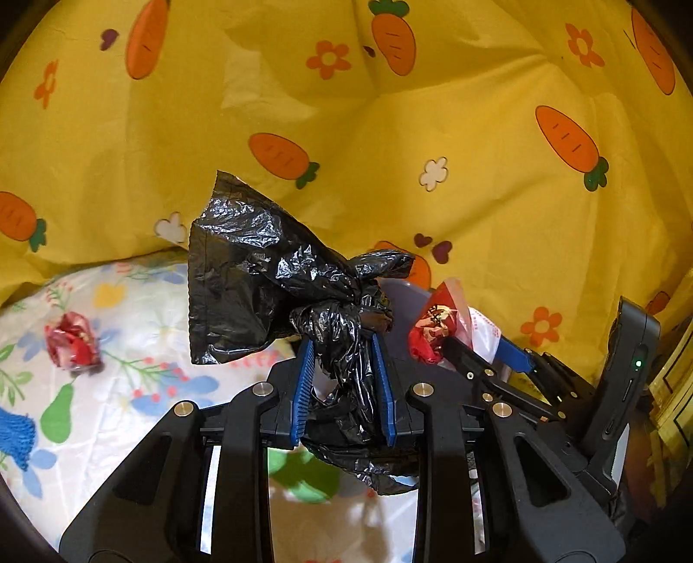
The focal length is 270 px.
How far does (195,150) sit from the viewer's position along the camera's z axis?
13.73 inches

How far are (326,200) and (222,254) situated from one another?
1.634ft

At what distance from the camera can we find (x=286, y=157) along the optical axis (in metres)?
0.475

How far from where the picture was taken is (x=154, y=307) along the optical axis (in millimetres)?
300

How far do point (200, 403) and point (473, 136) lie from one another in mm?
562

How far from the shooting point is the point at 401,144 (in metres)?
0.477

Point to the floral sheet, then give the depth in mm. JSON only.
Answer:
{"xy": [130, 381], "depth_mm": 209}

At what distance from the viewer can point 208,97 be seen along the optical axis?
32.7cm

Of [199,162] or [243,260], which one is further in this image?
[199,162]

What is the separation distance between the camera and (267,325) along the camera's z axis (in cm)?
12.5

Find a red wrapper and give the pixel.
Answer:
[72,342]

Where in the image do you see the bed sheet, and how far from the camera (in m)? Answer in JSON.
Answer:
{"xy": [143, 347], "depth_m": 0.250}

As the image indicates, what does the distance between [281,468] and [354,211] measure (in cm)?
51.9

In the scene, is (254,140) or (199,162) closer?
(199,162)

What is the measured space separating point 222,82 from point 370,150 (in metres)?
0.336

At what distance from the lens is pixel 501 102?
322 millimetres

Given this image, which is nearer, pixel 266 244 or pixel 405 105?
pixel 266 244

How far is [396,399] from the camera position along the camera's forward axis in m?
0.072

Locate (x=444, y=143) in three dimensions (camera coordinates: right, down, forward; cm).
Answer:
(18.7, -24.4, 41.9)

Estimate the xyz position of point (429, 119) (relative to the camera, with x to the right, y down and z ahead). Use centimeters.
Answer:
(16.7, -30.1, 42.3)

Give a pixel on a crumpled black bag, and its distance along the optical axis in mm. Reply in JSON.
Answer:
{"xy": [269, 277], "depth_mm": 111}
